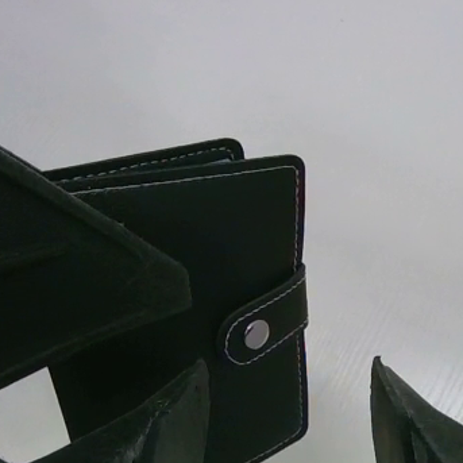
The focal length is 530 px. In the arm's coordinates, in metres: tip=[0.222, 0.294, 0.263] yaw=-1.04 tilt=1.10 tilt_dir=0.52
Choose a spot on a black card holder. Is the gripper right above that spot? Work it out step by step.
Black card holder: pixel (223, 213)
Spot straight below the gripper: (291, 391)
Offset right in the image ≈ -0.018 m
Offset up in the image ≈ 0.046 m
Image right, in the arm's axes = (cos(yaw), sin(yaw)) = (cos(-1.04), sin(-1.04)) = (0.506, -0.862)
Image up, in the arm's axes = (-sin(yaw), cos(yaw)) = (0.862, 0.506)
Move = offset right × image right + offset up × image up = -0.018 × (0.506, -0.862) + 0.046 × (0.862, 0.506) = (0.031, 0.039) m
Target = tip + move = (0.222, 0.294) + (0.031, 0.039) = (0.253, 0.333) m
Distance to move = √(0.031² + 0.039²) = 0.050 m
Lined up (within 0.02 m)? 0.050 ≥ 0.02, so no
